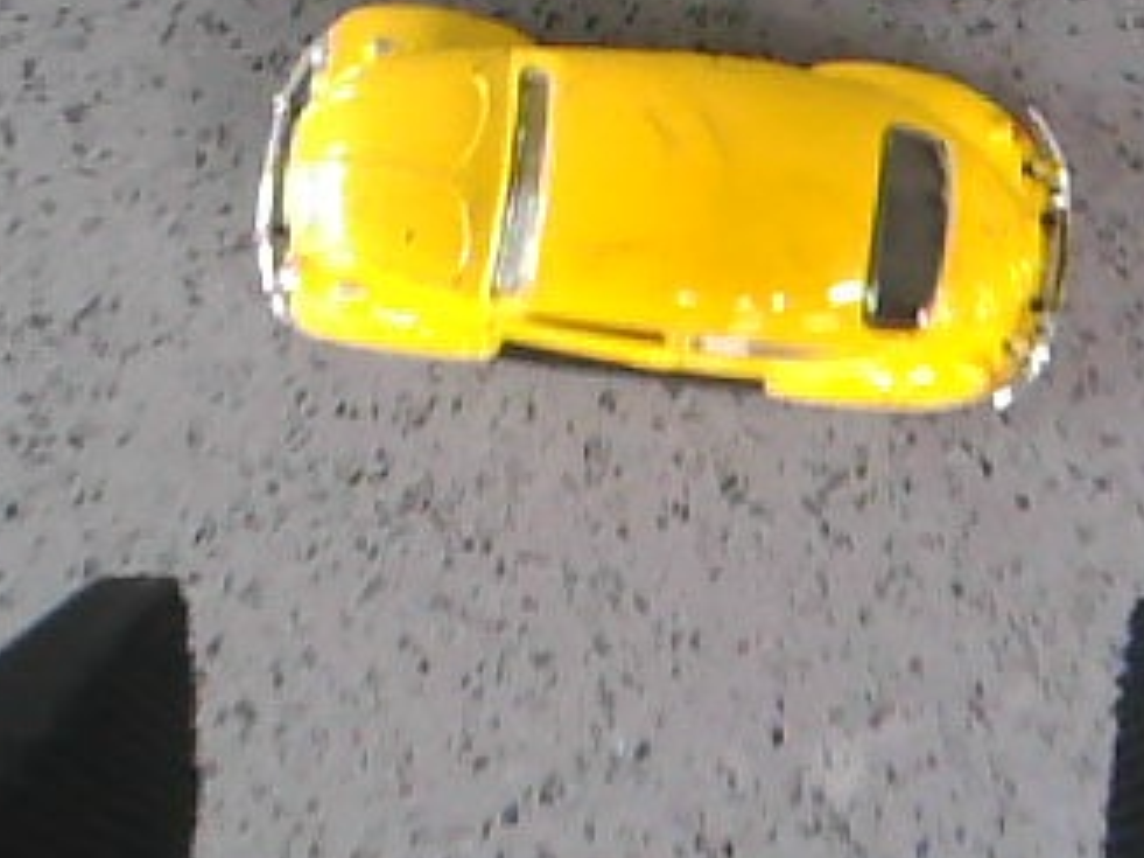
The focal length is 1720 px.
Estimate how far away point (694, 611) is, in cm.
25.0
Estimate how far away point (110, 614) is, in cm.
10.6
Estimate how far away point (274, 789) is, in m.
0.252
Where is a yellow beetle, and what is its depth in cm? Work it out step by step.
Position in the image: (837, 232)
Edge pixels: (266, 162), (1065, 261)
Apparent size = sqrt((1065 - 266)^2 + (261 - 162)^2) = 805 px
Physical size ≈ 11.2 cm
Depth = focal length * physical size / apparent size = 1720 * 11.2 / 805 = 23.9 cm
